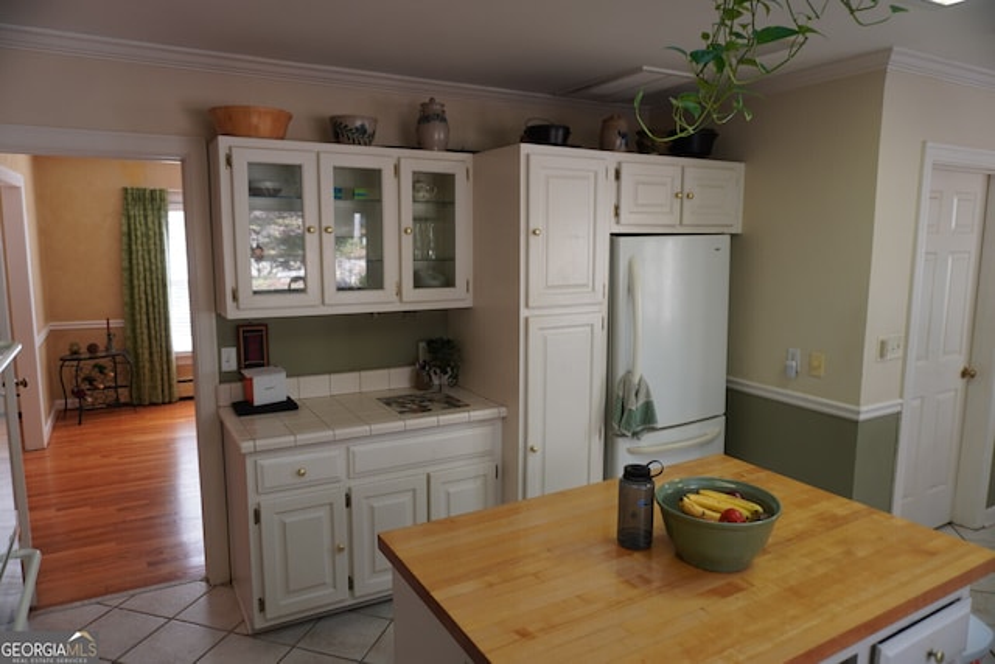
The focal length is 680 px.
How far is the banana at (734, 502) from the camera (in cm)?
166.8
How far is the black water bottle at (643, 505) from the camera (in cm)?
169.1
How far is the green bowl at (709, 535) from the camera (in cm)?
155.9
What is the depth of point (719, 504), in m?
1.658
